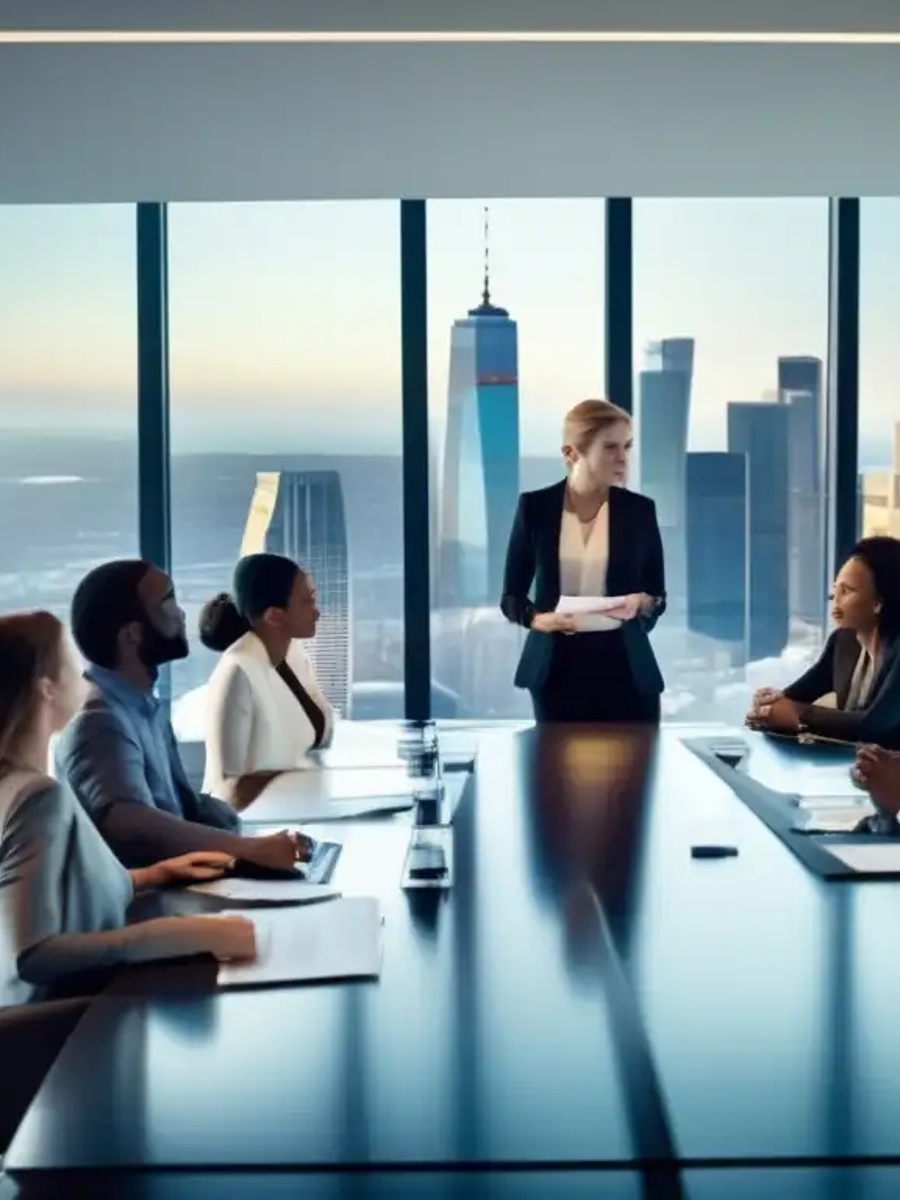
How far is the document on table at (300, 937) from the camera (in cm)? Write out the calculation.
Edge pixels: (220, 965), (383, 954)
Real size: about 25.2 cm
Apparent size = sqrt((383 - 220)^2 + (965 - 954)^2) = 163 px
Focal length: about 1850 px
Distance from the camera = focal length * real size / apparent size = 1850 * 25.2 / 163 = 286.0 cm
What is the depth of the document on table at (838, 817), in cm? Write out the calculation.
Edge pixels: (801, 821), (872, 818)
Real size: about 14.4 cm
Apparent size = sqrt((872 - 801)^2 + (821 - 818)^2) = 71 px
Distance from the camera = focal length * real size / apparent size = 1850 * 14.4 / 71 = 375.2 cm
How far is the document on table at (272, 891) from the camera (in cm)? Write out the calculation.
Edge pixels: (189, 891), (340, 891)
Real size: about 26.0 cm
Apparent size = 340 - 189 = 151 px
Distance from the camera = focal length * real size / apparent size = 1850 * 26.0 / 151 = 318.5 cm
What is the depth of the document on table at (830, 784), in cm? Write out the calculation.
Edge pixels: (791, 794), (865, 793)
Real size: about 16.8 cm
Apparent size = sqrt((865 - 791)^2 + (794 - 793)^2) = 74 px
Distance from the camera = focal length * real size / apparent size = 1850 * 16.8 / 74 = 420.0 cm
